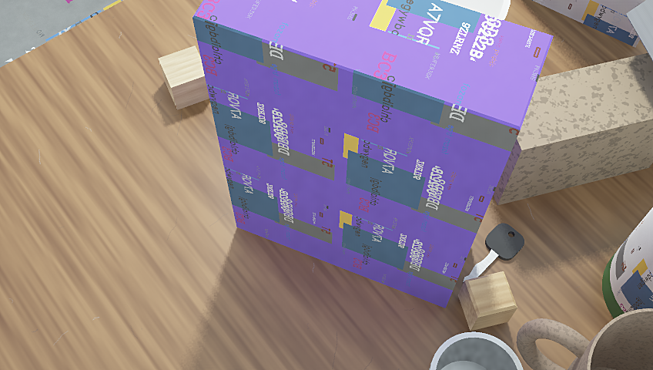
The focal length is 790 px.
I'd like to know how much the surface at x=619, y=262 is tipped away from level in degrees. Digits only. 90
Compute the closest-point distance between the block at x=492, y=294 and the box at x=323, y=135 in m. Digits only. 0.004
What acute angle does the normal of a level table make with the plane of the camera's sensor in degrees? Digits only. 62
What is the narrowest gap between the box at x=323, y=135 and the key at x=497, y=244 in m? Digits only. 0.004
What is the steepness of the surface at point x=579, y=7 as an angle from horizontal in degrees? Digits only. 90
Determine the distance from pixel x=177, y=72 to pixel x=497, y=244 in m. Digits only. 0.233
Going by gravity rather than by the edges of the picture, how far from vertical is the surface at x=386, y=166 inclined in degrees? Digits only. 0
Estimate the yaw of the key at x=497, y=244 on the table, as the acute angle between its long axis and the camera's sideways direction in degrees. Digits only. 45
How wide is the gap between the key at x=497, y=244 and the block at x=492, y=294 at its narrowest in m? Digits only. 0.005
